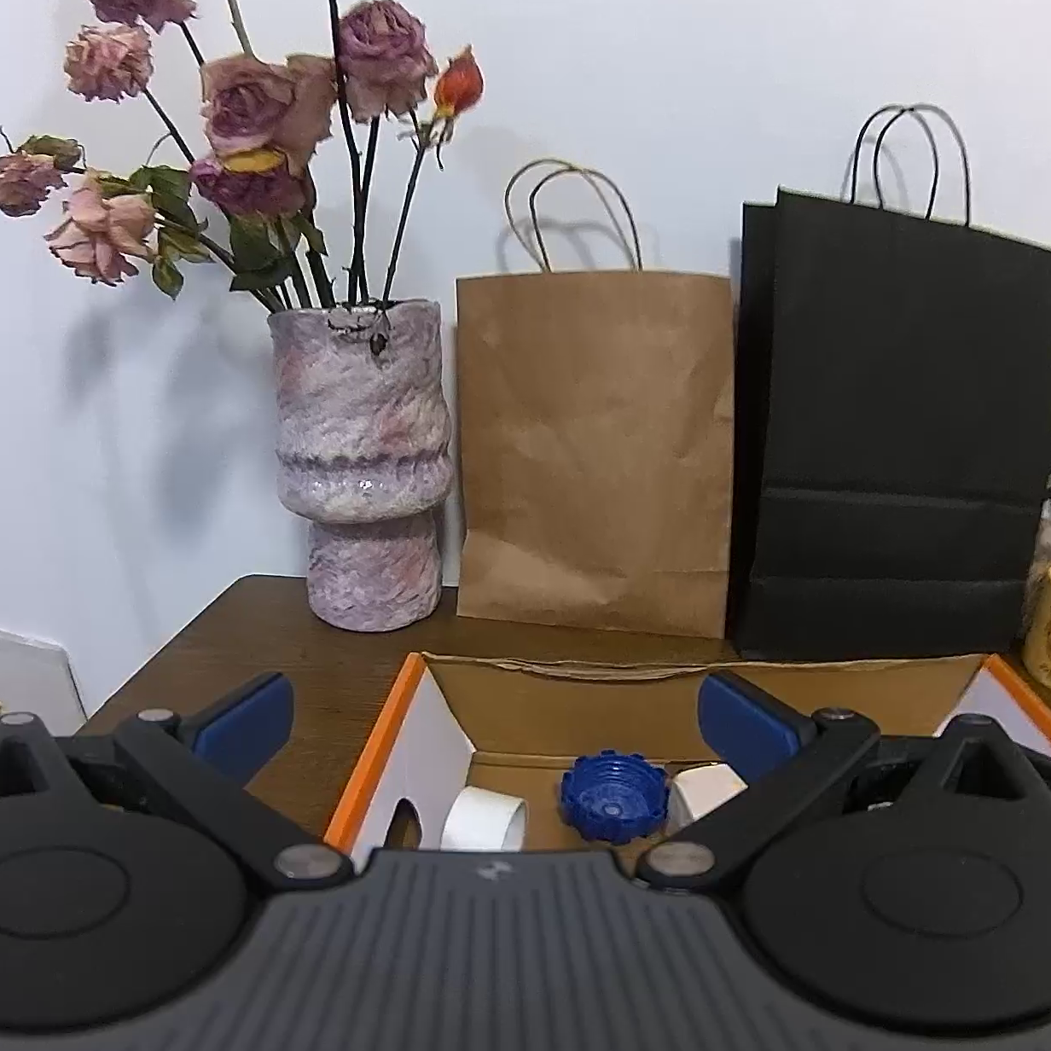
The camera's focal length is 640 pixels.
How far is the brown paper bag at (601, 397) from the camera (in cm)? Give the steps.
Real size: about 20.3 cm
Opposite edges: (458, 396), (732, 398)
Apparent size = sqrt((732 - 458)^2 + (398 - 396)^2) = 274 px
Distance = focal length * real size / apparent size = 640 * 20.3 / 274 = 47.4 cm
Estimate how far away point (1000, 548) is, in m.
0.370
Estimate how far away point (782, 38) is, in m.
0.369
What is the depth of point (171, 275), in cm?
35.6
